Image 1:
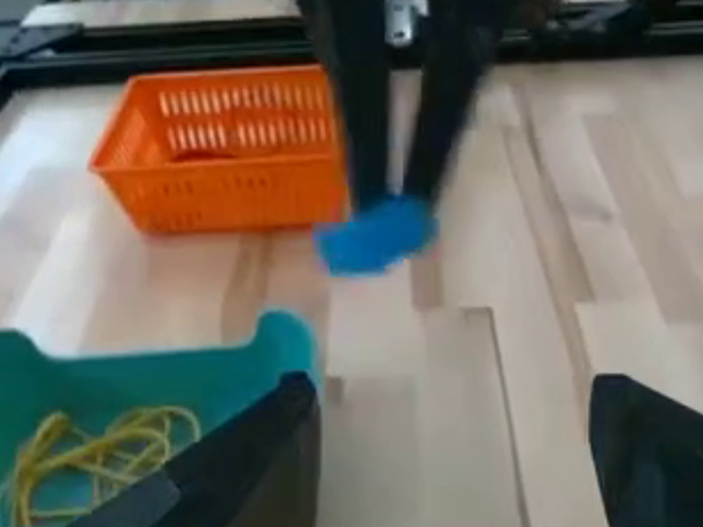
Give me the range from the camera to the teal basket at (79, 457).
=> 33 cm
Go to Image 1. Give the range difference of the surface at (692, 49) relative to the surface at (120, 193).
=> 15 cm
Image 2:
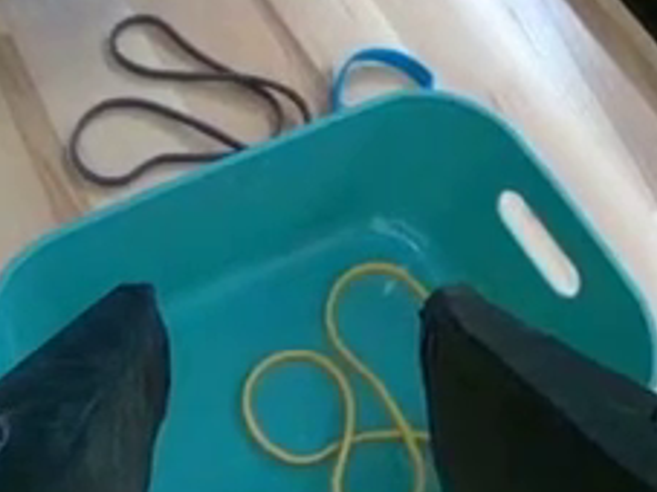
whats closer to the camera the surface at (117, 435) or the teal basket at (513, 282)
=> The surface at (117, 435)
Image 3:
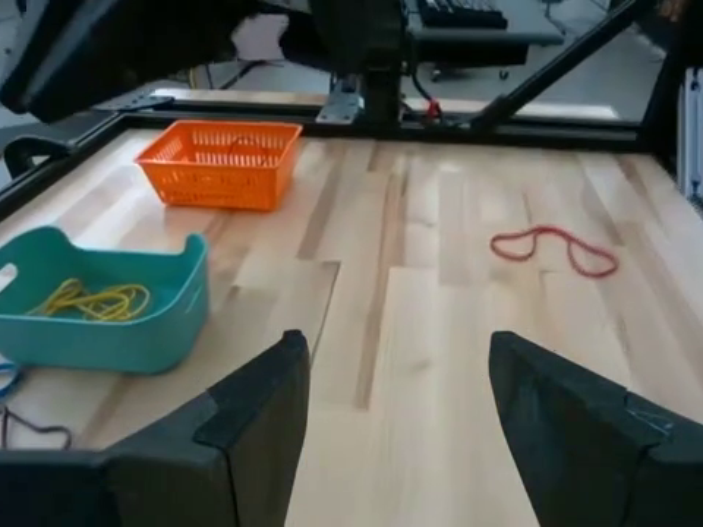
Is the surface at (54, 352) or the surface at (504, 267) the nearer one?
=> The surface at (54, 352)
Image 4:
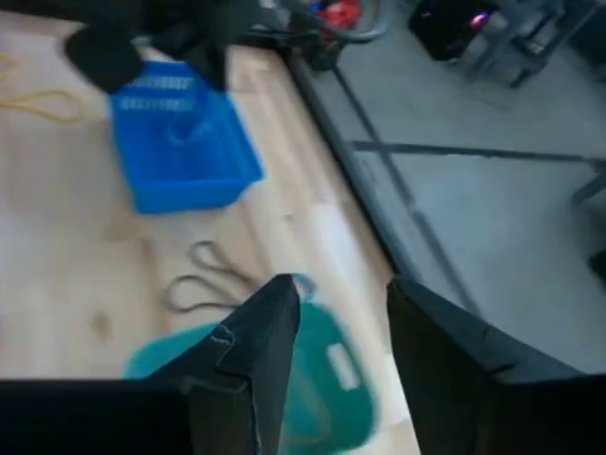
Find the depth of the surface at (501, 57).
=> 333 cm
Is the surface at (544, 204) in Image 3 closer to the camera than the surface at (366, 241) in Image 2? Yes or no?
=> No
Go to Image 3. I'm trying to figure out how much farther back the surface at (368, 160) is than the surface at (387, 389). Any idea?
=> 28 cm
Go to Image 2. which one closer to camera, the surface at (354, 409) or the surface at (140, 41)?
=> The surface at (354, 409)
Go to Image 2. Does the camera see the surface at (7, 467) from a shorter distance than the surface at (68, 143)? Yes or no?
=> Yes
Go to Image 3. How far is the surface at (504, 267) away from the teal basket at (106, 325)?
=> 32 cm
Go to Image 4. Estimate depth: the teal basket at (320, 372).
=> 32 cm
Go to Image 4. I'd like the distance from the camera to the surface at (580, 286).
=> 204 cm
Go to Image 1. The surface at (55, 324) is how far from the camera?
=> 41 cm
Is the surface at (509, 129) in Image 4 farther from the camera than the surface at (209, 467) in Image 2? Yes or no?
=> Yes
